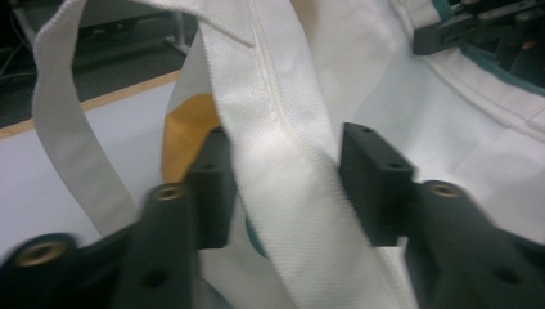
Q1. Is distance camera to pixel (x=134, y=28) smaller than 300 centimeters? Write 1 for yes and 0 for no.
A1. 1

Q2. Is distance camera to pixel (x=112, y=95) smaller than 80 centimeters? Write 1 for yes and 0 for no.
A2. 1

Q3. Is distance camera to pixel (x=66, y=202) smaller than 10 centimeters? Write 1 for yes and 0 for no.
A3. 0

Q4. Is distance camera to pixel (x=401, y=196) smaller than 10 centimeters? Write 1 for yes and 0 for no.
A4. 1

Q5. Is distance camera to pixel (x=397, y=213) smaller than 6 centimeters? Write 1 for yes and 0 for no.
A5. 0

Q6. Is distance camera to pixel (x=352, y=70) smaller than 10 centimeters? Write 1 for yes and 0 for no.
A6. 0

